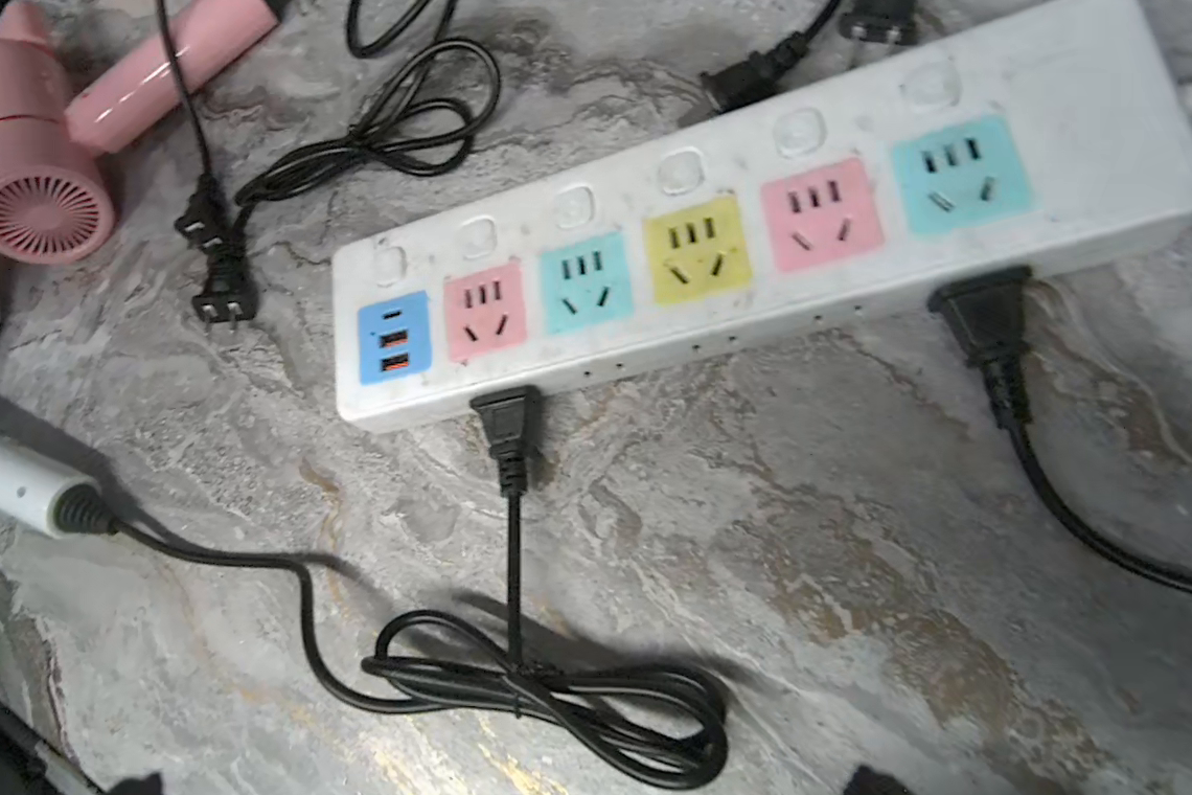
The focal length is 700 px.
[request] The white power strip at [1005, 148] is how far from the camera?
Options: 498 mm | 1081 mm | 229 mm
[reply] 229 mm
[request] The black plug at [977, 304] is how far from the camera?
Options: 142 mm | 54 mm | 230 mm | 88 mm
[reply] 230 mm
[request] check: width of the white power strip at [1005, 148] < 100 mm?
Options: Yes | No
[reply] Yes
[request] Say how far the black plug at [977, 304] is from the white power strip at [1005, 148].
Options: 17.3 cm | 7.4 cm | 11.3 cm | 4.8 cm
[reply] 4.8 cm
